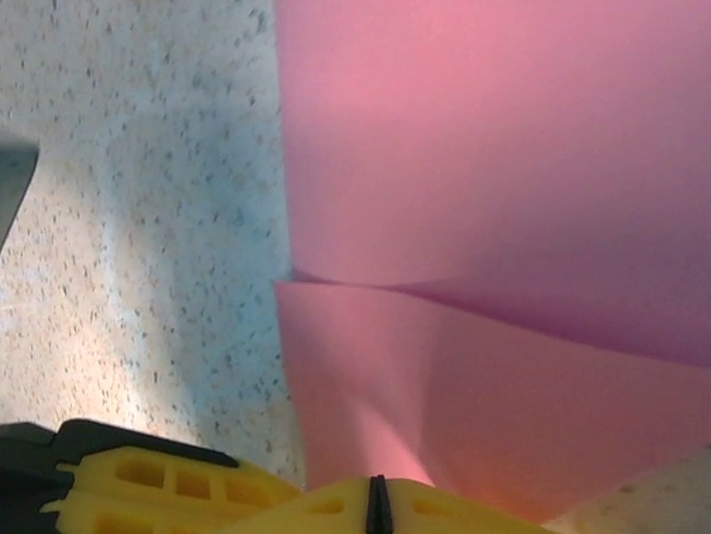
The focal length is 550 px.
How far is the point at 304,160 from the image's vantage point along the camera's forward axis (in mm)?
114

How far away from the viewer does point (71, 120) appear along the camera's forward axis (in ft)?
0.626

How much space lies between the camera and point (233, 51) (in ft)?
0.408

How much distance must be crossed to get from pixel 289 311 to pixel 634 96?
8.2 cm

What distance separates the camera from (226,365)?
149 millimetres

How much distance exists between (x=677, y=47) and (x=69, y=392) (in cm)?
25.8

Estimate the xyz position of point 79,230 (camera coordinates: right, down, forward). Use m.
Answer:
(-0.100, -0.013, 0.203)

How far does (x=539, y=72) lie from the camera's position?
78 mm

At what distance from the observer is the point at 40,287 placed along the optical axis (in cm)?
24.6

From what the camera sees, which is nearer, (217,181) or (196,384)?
(217,181)

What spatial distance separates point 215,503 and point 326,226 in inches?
2.38

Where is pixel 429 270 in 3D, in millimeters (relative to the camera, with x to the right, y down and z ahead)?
(13, 1, 96)

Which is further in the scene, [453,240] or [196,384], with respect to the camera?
[196,384]

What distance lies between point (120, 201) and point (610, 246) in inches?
5.87

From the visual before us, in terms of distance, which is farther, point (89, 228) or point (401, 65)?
point (89, 228)

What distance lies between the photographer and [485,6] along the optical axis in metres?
0.082

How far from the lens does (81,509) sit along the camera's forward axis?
0.309 feet

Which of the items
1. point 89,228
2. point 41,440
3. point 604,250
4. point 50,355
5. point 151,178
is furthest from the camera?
point 50,355

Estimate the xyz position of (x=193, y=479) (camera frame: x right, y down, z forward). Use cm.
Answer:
(-3.5, 4.6, 11.7)

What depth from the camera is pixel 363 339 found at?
0.363 ft

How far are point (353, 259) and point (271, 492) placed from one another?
2.23 inches

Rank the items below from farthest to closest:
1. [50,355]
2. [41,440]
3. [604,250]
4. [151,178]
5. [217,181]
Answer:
[50,355], [151,178], [217,181], [41,440], [604,250]
